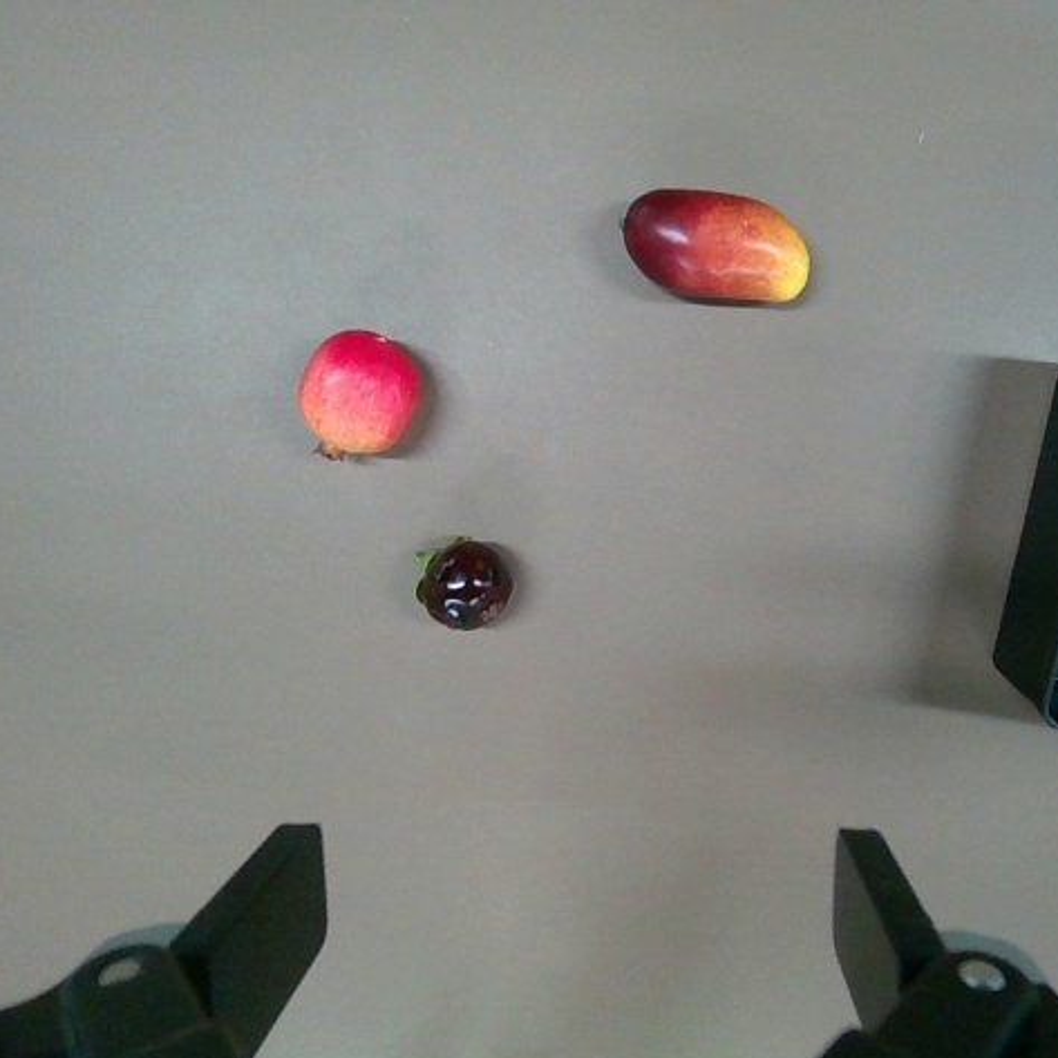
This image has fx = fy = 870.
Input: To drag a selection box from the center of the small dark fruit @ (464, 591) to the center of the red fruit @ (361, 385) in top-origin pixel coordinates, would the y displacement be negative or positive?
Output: negative
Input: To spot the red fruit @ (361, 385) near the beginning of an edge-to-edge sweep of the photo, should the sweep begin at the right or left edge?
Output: left
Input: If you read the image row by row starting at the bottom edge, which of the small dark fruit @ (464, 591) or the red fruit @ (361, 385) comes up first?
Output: the small dark fruit
